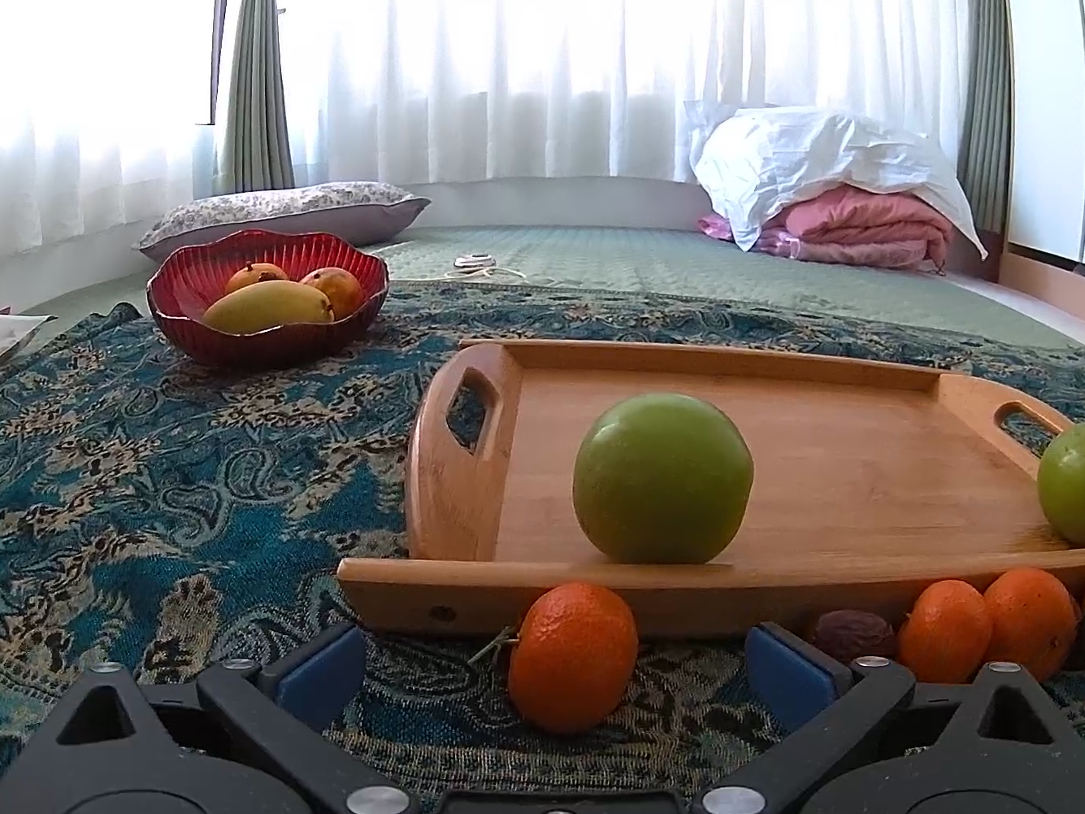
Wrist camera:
To fit around the small tangerine, the fingers should spread 29 mm.
From the look of it, the small tangerine is 138 mm from the camera.
